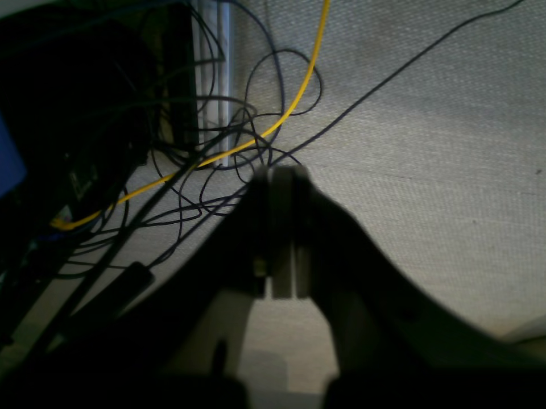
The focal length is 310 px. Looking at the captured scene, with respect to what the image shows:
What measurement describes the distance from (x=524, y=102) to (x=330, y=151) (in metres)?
0.32

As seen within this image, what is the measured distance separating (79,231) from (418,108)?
53.2 cm

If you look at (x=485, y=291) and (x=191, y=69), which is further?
(x=485, y=291)

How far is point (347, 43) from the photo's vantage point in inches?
17.14

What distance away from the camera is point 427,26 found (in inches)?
16.50

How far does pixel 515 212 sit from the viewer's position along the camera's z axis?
61.6cm

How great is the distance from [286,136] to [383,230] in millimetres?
300

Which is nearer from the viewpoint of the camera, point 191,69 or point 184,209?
point 191,69

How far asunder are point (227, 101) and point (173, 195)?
0.749ft

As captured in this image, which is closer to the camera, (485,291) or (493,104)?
(493,104)

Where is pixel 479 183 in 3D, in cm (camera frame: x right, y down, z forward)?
(39.5, -4.1, 57.6)

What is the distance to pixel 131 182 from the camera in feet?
1.93

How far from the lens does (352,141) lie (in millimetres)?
532

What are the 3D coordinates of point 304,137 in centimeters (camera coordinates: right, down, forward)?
(5.4, -11.4, 52.8)

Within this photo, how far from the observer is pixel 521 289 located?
760 mm

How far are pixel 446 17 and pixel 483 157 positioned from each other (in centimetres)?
25.7

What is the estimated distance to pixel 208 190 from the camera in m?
0.60

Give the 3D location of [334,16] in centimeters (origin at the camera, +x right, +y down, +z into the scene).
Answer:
(8.3, -25.4, 41.6)

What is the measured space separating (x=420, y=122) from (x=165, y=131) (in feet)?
1.37

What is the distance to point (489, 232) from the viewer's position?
65.0cm

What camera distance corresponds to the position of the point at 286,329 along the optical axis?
901mm
